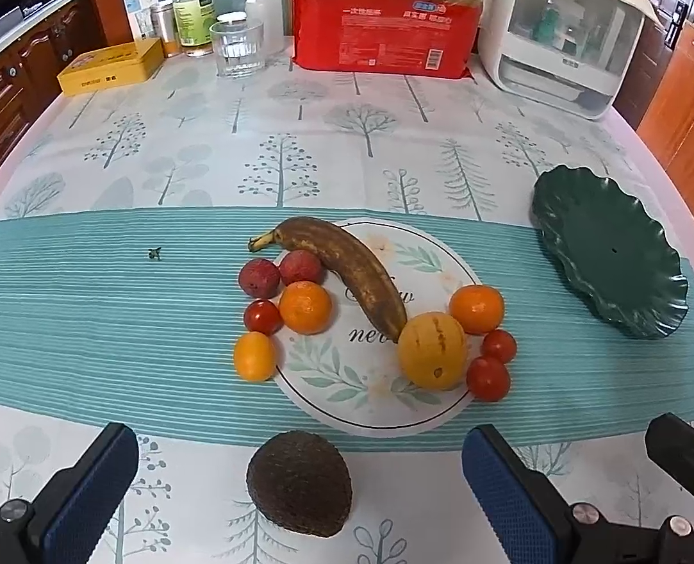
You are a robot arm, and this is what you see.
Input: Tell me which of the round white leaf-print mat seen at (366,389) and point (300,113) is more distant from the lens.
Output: point (300,113)
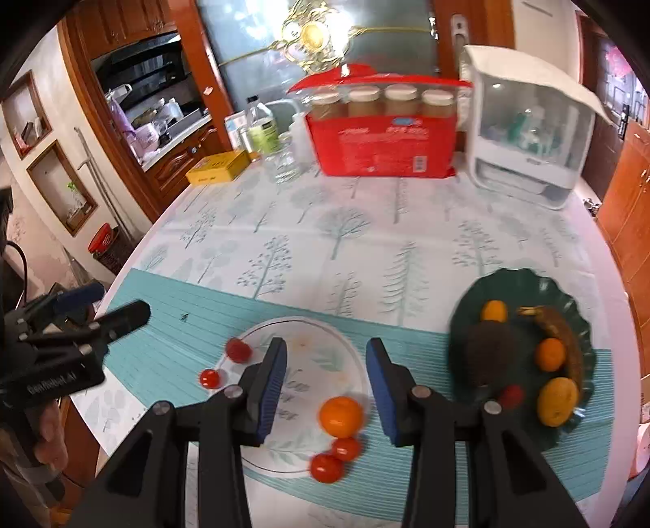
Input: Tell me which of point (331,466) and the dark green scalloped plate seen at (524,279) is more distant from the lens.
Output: the dark green scalloped plate seen at (524,279)
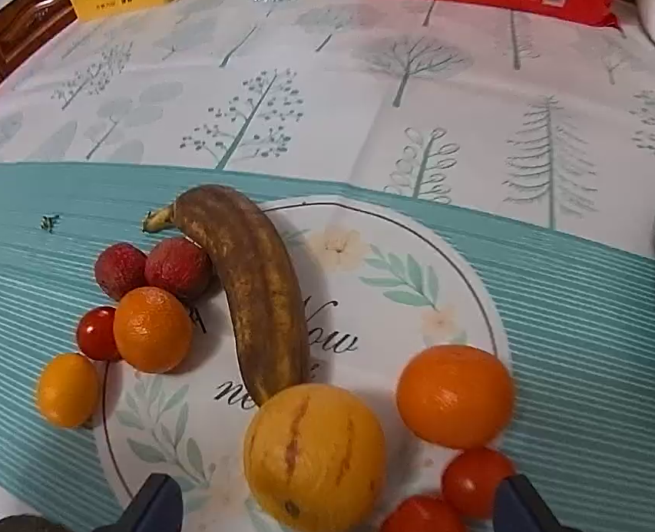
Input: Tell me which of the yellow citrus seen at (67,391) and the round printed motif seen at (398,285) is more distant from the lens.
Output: the round printed motif
